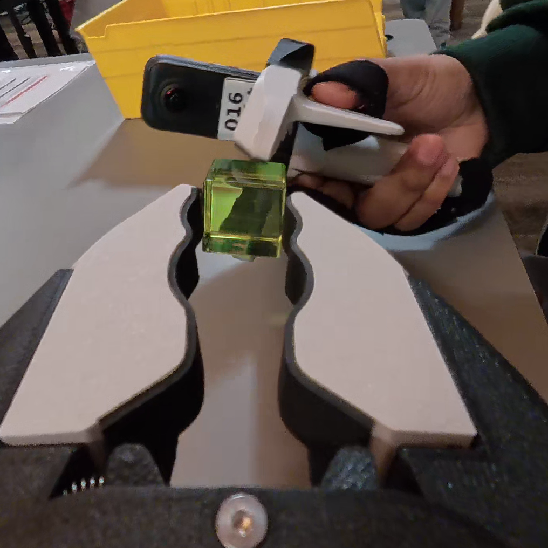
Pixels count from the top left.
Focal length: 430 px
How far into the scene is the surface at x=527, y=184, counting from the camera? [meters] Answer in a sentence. The surface at x=527, y=184 appears at a camera distance of 1.451 meters.
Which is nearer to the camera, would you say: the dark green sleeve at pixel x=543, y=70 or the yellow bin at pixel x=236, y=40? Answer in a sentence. Looking at the dark green sleeve at pixel x=543, y=70 and the yellow bin at pixel x=236, y=40, what sits nearer the lens is the dark green sleeve.
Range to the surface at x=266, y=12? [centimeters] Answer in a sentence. From where the picture was taken, the surface at x=266, y=12 is about 35.2 centimeters away.
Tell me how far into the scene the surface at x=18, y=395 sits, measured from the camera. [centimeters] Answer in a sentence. In camera coordinates, the surface at x=18, y=395 has a depth of 6.9 centimeters.
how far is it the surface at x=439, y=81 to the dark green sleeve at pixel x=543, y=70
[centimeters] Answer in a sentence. The Euclidean distance from the surface at x=439, y=81 to the dark green sleeve at pixel x=543, y=70 measures 8.2 centimeters.
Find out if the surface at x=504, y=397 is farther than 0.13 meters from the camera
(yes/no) no
